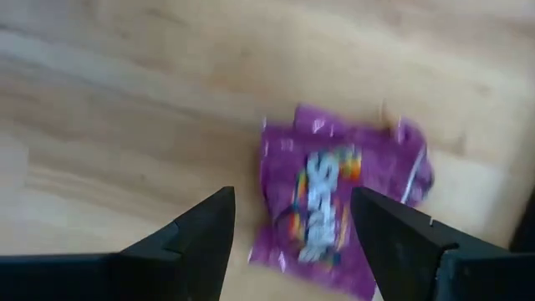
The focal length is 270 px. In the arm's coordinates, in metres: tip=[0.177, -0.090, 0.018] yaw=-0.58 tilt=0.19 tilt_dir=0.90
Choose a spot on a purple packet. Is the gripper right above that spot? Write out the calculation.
Purple packet: pixel (339, 201)
Spot straight below the gripper: (295, 185)
Gap right in the picture ≈ 0.021 m
Gap up in the picture ≈ -0.008 m
Picture right, in the arm's axes = (cos(yaw), sin(yaw)) = (cos(-0.58), sin(-0.58)) = (0.836, -0.548)
Picture up, in the arm's axes = (-sin(yaw), cos(yaw)) = (0.548, 0.836)
Move = gap right × picture right + gap up × picture up = 0.021 × (0.836, -0.548) + (-0.008) × (0.548, 0.836) = (0.013, -0.018) m
Goal = tip + move = (0.177, -0.090) + (0.013, -0.018) = (0.190, -0.108) m
Distance to move = √(0.013² + (-0.018)²) = 0.022 m
Lined up (within 0.02 m)? 0.022 ≥ 0.02, so no
